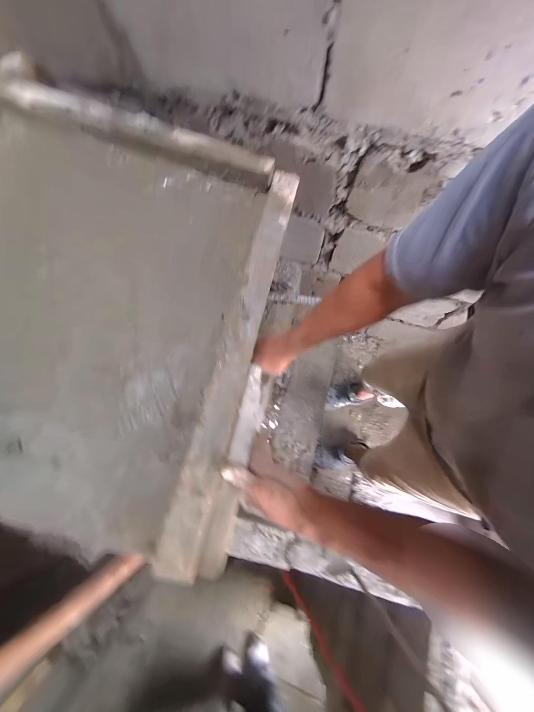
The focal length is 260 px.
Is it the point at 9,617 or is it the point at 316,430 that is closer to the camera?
the point at 9,617

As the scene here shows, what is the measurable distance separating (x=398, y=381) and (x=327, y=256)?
1.557ft

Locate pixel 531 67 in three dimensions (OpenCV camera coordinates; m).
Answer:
(0.395, -0.430, 0.386)

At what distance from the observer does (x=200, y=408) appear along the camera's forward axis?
1.263 ft

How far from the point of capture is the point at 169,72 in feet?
1.730

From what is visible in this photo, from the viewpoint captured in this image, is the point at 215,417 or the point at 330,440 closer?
the point at 215,417

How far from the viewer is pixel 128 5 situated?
43.4cm

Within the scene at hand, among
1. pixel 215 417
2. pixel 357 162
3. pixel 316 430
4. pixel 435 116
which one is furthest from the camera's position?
pixel 316 430

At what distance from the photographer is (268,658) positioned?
186.5 centimetres

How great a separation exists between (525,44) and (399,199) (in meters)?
0.279

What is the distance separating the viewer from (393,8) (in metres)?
0.372

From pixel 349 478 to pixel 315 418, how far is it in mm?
381

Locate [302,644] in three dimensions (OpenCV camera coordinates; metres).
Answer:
(0.247, 2.018, 1.810)

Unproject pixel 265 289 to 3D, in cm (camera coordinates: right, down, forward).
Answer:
(-0.3, -11.7, 45.1)

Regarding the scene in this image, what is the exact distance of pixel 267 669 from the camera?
181.6cm

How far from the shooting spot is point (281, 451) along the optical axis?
0.985m

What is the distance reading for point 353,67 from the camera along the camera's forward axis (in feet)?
1.431

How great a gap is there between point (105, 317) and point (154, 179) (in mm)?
322

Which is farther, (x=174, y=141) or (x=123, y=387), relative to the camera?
(x=174, y=141)

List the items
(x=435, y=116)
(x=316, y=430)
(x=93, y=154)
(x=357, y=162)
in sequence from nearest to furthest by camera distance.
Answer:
(x=435, y=116) < (x=93, y=154) < (x=357, y=162) < (x=316, y=430)

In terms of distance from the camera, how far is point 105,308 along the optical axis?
1.482ft

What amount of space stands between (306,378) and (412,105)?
32.86 inches

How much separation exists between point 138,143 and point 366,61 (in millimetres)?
434
